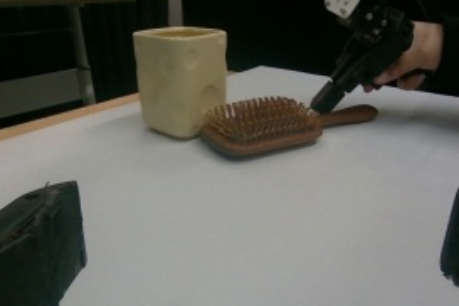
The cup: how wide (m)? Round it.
0.10 meters

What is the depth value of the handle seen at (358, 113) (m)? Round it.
0.47 meters

